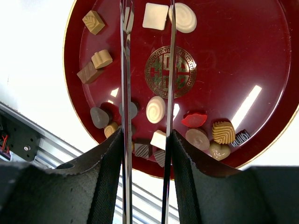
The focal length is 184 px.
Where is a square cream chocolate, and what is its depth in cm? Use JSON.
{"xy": [155, 16], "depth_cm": 21.4}
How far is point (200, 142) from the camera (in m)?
0.24
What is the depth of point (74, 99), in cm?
27.4
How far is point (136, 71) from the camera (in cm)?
25.6
